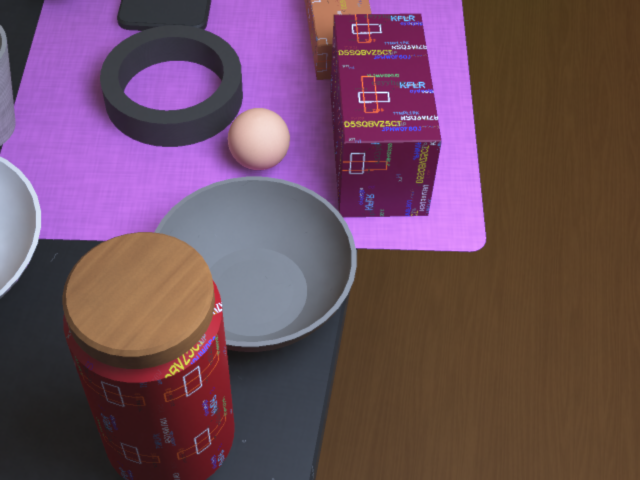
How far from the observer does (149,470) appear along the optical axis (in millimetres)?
516

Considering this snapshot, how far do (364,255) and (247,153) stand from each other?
0.797 meters

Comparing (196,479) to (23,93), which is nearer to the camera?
(196,479)

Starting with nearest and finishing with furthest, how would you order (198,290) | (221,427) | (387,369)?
(198,290), (221,427), (387,369)

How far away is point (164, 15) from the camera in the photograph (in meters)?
0.770

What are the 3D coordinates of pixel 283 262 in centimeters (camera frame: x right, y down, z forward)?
(-2.4, 1.5, 63.5)

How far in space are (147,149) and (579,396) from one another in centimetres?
82.1

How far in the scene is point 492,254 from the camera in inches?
57.08

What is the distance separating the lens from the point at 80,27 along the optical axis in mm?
772

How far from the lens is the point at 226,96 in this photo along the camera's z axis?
0.696 meters

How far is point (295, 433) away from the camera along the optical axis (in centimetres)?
56.8

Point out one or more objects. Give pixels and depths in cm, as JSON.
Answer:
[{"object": "bowl", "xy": [268, 257], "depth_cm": 63.7}]

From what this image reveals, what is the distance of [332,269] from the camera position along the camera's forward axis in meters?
0.614

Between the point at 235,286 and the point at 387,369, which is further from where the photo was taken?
the point at 387,369

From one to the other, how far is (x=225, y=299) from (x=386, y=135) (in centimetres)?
14.4

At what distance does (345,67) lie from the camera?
0.642m

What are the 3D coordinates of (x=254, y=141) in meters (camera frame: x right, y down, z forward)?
(-0.044, -0.066, 0.655)
